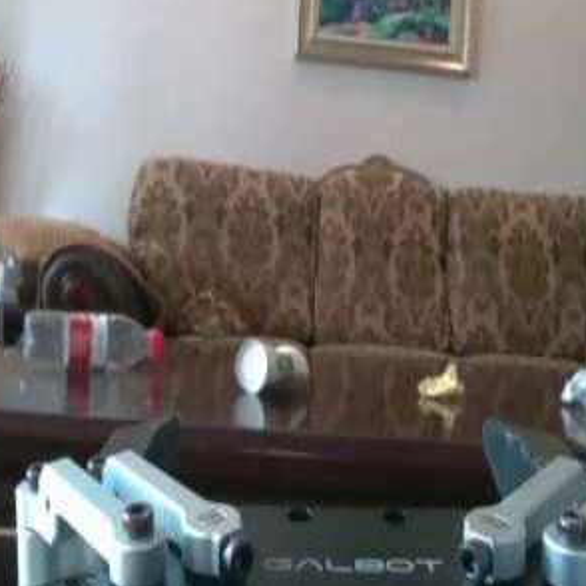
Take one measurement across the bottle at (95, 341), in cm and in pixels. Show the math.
True span ~ 20.7 cm
Opposite edges: (22, 341), (164, 341)
Span in pixels = 164 - 22 = 142 px
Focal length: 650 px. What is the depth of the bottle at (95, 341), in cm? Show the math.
Distance = focal length * true span / span in pixels = 650 * 20.7 / 142 = 94.8 cm
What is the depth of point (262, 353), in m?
0.897
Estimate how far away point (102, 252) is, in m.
1.945
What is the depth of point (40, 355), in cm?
94.8
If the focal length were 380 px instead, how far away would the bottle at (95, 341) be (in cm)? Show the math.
Distance = focal length * true span / span in pixels = 380 * 20.7 / 142 = 55.4 cm
